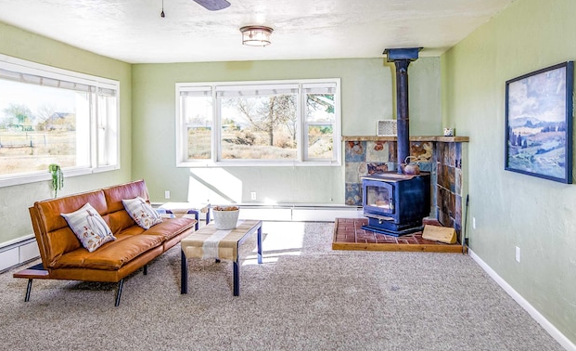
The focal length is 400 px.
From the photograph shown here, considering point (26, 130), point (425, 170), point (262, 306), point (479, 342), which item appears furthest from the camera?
point (425, 170)

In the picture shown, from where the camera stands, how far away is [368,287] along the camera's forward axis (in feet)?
11.6

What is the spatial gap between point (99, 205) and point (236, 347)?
2228mm

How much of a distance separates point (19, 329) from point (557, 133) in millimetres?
3867

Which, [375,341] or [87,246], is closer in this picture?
[375,341]

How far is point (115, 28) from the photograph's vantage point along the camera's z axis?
4382mm

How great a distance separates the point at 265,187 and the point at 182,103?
6.41 feet

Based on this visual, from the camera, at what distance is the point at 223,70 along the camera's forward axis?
21.1 ft

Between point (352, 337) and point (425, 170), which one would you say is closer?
point (352, 337)

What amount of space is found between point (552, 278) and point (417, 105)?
12.6ft

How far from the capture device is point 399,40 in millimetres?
5031

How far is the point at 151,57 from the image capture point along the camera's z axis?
6008mm

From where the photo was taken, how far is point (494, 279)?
3717 millimetres

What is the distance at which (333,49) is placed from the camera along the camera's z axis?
18.2ft

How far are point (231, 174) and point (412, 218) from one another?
2923 mm

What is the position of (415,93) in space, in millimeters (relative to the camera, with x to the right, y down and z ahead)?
(1940, -1253, 6124)

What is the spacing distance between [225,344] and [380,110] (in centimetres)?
454

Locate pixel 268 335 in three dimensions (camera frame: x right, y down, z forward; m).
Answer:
(-0.13, 1.07, 2.68)

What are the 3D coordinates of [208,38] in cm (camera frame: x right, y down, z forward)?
(-96, -166, 487)

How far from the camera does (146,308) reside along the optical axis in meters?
3.12

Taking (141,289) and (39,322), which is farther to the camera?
(141,289)

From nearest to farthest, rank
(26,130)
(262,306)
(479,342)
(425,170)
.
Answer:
(479,342) < (262,306) < (26,130) < (425,170)

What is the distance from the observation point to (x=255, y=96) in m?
6.42
